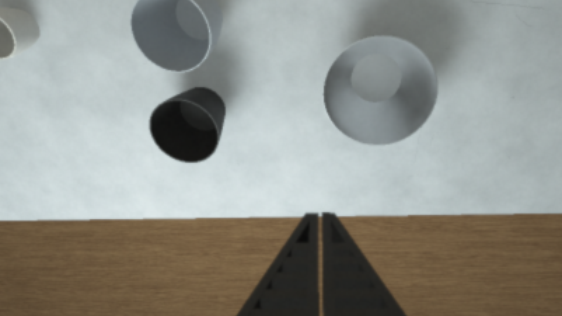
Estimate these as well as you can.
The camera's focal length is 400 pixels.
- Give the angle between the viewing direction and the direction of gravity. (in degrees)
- Approximately 31°.
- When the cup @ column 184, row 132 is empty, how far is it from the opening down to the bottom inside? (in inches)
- Approximately 2.6 in.
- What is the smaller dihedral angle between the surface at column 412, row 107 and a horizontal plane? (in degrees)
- Approximately 59°.
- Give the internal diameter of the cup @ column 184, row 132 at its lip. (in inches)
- Approximately 3.0 in.
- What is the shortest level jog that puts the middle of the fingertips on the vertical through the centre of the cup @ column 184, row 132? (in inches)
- Approximately 8.4 in.
